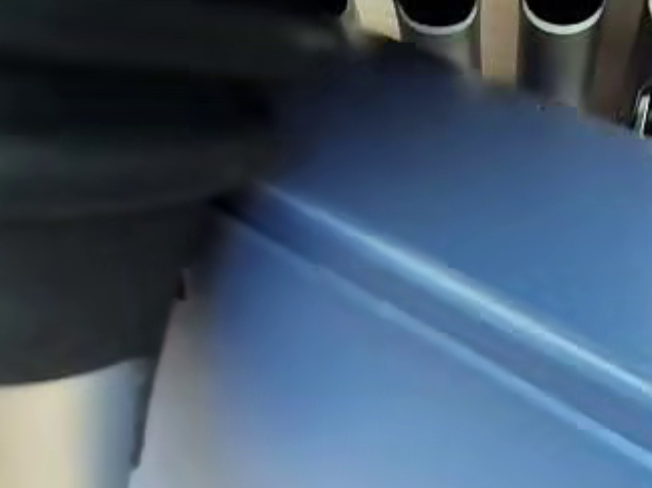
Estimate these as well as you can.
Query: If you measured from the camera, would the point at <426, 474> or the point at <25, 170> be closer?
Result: point at <25, 170>
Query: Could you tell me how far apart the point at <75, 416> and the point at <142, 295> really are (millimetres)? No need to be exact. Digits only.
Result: 18
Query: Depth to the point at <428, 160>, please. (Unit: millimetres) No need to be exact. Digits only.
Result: 75
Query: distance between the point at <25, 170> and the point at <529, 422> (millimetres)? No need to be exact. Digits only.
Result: 51
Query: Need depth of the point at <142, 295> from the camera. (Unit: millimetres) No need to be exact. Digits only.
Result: 69
